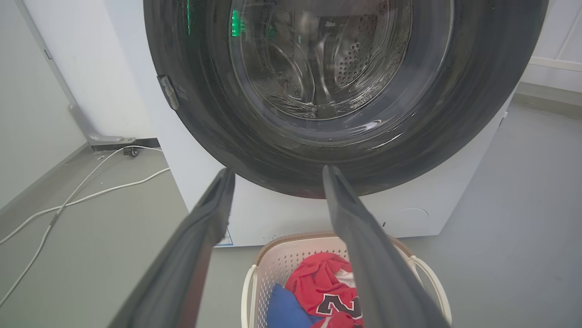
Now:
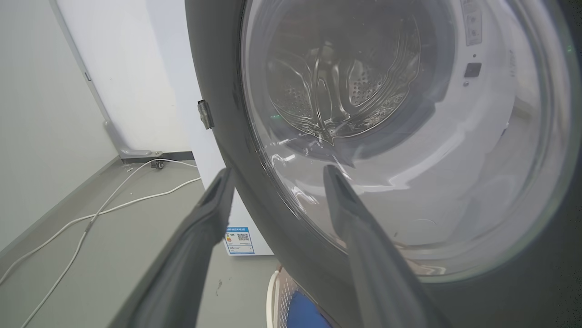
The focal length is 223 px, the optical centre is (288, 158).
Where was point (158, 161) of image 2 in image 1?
[132, 148]
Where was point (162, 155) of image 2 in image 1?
[135, 141]
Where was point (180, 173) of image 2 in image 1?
[156, 161]
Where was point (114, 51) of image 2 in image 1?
[76, 26]
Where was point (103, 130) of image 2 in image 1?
[68, 115]
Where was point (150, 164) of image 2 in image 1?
[122, 151]
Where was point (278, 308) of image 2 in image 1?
[256, 305]
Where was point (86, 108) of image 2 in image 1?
[48, 90]
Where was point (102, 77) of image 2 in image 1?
[64, 55]
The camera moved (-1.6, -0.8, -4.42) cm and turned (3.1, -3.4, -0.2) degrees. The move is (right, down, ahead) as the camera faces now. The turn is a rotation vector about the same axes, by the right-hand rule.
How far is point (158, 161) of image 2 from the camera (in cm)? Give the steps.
Match in image 1: (132, 148)
Lens distortion: small
Without the rotation = (132, 148) rotated by (-3.1, 3.4, 0.2) degrees = (151, 160)
Parallax in x = 151 - 158 = -7 px, too small to triangulate
Depth ≈ 111.2 cm
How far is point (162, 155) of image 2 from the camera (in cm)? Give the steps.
Match in image 1: (135, 141)
Lens distortion: small
Without the rotation = (135, 141) rotated by (-3.1, 3.4, 0.2) degrees = (154, 153)
Parallax in x = 154 - 162 = -8 px, too small to triangulate
Depth ≈ 113.0 cm
